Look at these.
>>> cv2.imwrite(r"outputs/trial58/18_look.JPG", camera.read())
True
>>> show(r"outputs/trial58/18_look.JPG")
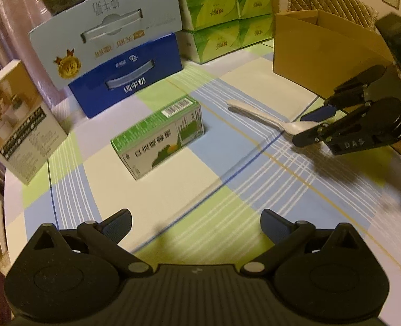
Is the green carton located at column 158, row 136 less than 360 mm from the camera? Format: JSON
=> {"estimate": true}
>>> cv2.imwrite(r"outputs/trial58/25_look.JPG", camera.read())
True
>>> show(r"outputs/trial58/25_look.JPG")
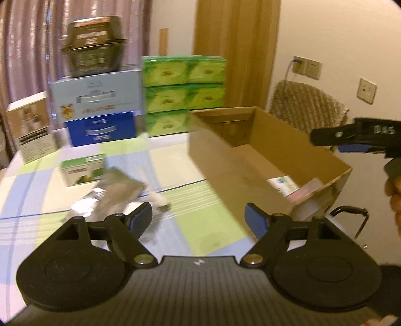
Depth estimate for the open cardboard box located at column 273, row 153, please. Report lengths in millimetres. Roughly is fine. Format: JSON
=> {"estimate_mm": 502}
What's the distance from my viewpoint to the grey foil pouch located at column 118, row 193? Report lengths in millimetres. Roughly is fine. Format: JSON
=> {"estimate_mm": 319}
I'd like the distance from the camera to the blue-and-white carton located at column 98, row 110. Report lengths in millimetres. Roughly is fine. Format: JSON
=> {"estimate_mm": 473}
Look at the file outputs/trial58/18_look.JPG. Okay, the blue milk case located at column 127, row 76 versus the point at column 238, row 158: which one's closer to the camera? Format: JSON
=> {"estimate": "point at column 238, row 158"}
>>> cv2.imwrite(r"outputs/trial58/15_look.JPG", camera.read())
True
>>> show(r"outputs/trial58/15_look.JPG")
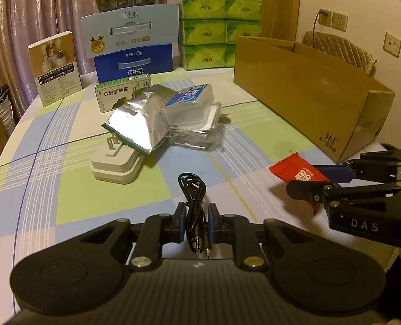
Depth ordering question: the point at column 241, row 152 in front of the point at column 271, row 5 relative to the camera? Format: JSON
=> {"estimate": true}
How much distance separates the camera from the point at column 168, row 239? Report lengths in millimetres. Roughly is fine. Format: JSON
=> {"estimate_mm": 101}
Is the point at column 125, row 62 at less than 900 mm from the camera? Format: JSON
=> {"estimate": true}
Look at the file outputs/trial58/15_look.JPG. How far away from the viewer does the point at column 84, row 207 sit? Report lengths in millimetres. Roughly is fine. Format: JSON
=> {"estimate_mm": 194}
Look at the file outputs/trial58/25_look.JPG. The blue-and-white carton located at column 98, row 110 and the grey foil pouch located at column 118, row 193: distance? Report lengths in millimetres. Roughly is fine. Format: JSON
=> {"estimate_mm": 296}
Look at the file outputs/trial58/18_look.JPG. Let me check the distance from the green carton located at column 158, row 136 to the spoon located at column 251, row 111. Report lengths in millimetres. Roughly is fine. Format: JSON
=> {"estimate_mm": 141}
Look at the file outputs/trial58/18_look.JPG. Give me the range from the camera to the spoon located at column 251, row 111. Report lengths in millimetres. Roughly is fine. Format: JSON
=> {"estimate_mm": 278}
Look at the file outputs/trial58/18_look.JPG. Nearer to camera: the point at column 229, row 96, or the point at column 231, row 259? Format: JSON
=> {"estimate": "point at column 231, row 259"}
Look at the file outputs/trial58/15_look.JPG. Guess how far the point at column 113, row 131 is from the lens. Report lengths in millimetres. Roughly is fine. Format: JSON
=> {"estimate_mm": 236}
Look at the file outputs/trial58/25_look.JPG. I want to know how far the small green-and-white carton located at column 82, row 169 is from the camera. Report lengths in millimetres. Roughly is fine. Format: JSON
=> {"estimate_mm": 358}
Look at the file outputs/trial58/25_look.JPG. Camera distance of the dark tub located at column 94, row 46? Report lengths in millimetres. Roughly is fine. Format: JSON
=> {"estimate_mm": 368}
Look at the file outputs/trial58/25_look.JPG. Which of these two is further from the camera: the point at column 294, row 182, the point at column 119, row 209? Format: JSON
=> {"estimate": "point at column 294, row 182"}
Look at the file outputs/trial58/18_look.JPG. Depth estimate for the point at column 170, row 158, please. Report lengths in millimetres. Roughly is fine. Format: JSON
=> {"estimate_mm": 256}
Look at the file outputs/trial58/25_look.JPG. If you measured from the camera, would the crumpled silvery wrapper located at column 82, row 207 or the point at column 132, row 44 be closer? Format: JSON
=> {"estimate": "crumpled silvery wrapper located at column 82, row 207"}
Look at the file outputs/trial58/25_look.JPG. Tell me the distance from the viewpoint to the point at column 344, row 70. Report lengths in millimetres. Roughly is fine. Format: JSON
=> {"estimate_mm": 566}
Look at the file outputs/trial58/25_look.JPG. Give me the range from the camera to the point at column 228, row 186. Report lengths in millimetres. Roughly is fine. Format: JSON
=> {"estimate_mm": 344}
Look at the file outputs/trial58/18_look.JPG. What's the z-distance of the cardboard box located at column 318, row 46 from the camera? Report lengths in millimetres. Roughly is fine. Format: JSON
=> {"estimate_mm": 238}
